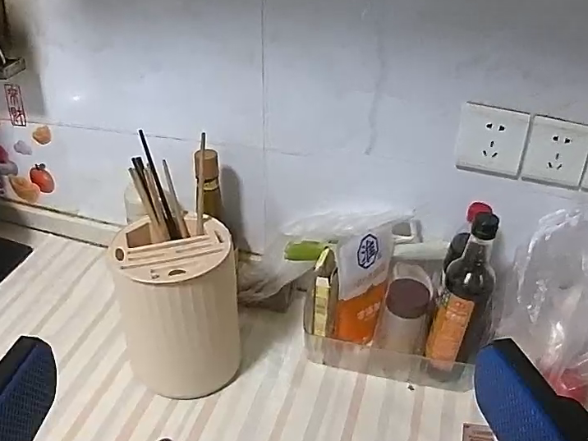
Does the cream ribbed utensil holder at [174, 289] have to shift right or left so it's in the horizontal middle of the photo?
A: right
B: left
=> A
Is the cream ribbed utensil holder at [174, 289] narrow enough to fit between gripper fingers opened all the way to 30 centimetres?
A: No
B: Yes
=> B
